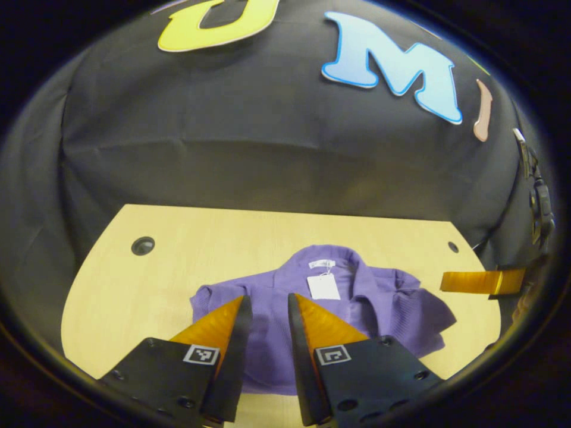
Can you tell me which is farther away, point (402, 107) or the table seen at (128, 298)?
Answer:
point (402, 107)
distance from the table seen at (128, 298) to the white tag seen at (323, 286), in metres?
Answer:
approximately 0.364 m
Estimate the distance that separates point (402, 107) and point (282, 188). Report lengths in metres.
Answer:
approximately 0.386 m
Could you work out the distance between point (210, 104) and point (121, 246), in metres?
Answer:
approximately 0.418 m
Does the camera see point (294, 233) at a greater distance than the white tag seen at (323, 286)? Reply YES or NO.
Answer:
YES
